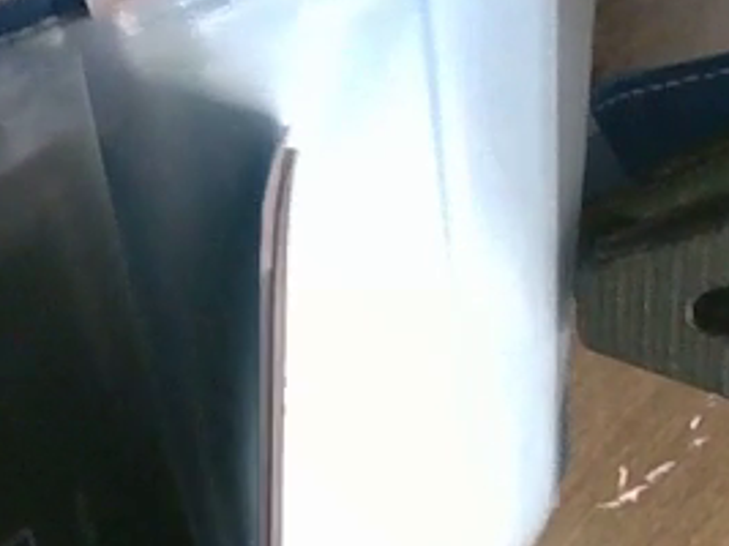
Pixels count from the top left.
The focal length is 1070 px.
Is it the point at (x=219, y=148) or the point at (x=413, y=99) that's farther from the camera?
the point at (x=413, y=99)
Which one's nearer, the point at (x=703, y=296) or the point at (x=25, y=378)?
the point at (x=25, y=378)
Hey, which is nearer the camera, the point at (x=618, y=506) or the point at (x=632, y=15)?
the point at (x=632, y=15)
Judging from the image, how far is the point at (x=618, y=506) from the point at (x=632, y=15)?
approx. 96 mm
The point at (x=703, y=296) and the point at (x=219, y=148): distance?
approx. 81 mm
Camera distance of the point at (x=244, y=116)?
approx. 107 mm
